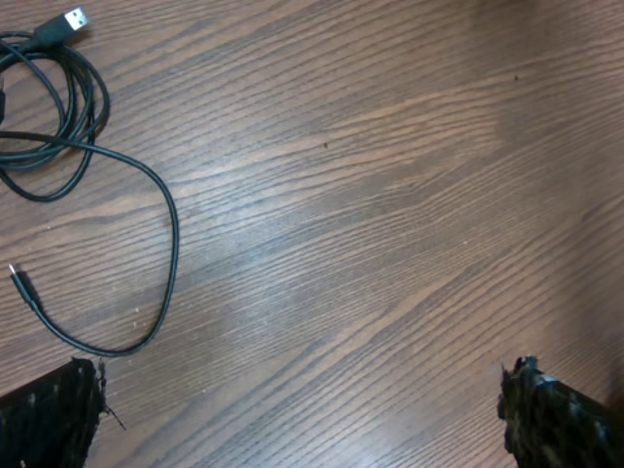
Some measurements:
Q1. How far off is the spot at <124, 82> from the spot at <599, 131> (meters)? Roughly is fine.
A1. About 0.47 meters, straight-line.

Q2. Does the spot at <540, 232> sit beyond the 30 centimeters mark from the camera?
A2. yes

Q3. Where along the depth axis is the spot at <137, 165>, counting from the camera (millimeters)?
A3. 325 millimeters, roughly.

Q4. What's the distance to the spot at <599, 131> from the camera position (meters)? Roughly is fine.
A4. Roughly 0.44 meters from the viewpoint.

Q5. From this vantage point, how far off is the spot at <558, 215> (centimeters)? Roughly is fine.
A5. It's about 42 centimeters away.

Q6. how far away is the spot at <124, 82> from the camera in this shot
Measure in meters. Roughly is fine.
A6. It's about 0.33 meters away.

